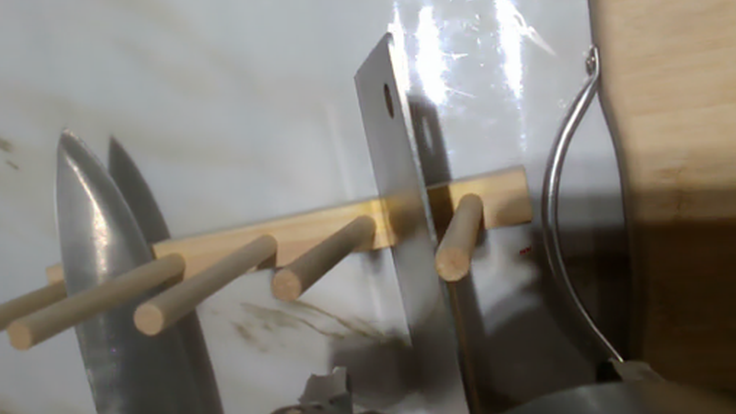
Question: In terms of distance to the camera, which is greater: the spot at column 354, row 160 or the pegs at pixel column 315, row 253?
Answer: The spot at column 354, row 160 is farther.

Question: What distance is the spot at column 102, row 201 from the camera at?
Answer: Its depth is about 25.8 cm.

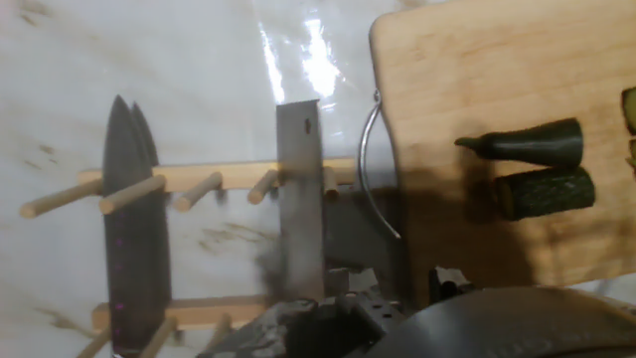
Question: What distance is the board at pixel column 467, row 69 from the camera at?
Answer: Its depth is about 33.7 cm.

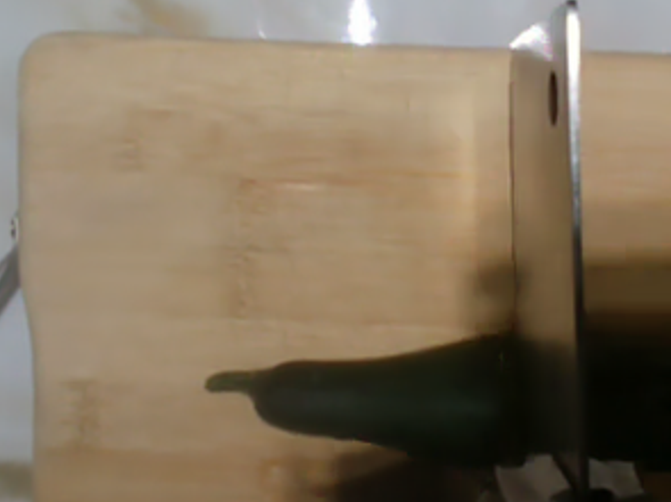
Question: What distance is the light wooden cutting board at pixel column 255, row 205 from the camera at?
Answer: Its depth is about 29.0 cm.

